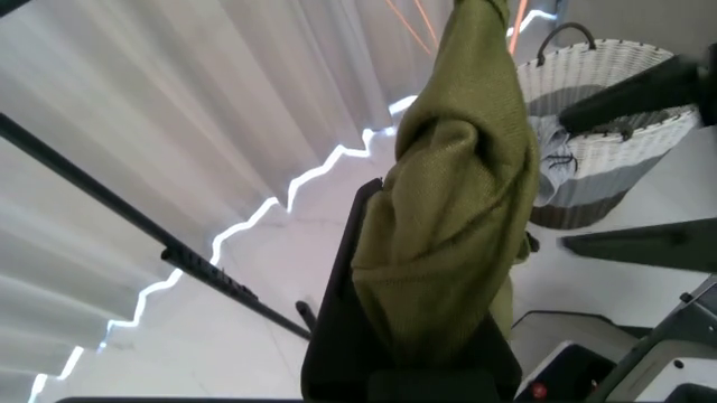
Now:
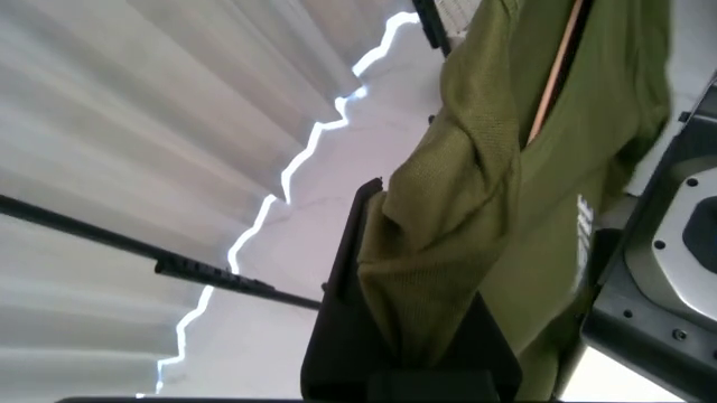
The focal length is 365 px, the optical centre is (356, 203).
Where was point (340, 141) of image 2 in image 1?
[356, 169]
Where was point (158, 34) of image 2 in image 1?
[228, 23]
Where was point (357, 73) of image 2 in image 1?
[392, 112]
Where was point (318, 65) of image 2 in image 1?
[360, 95]
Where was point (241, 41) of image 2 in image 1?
[299, 53]
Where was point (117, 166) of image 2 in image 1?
[144, 128]
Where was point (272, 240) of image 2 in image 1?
[262, 241]
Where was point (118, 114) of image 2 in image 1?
[163, 82]
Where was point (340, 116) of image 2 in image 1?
[363, 147]
